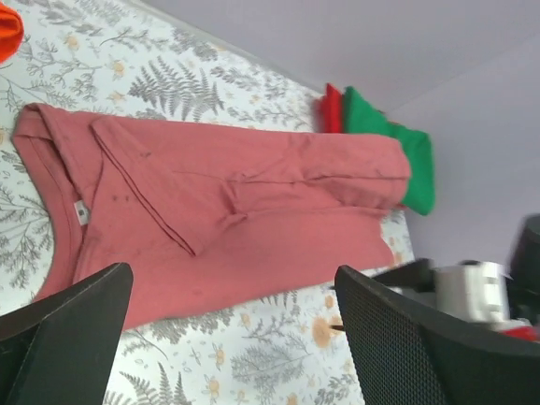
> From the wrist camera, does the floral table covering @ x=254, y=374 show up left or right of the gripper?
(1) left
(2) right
(2) right
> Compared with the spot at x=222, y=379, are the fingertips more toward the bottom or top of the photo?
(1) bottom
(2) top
(2) top
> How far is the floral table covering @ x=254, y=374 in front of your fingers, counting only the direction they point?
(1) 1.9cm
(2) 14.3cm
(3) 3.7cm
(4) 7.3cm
(4) 7.3cm
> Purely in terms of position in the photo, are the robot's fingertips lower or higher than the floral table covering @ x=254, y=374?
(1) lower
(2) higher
(2) higher
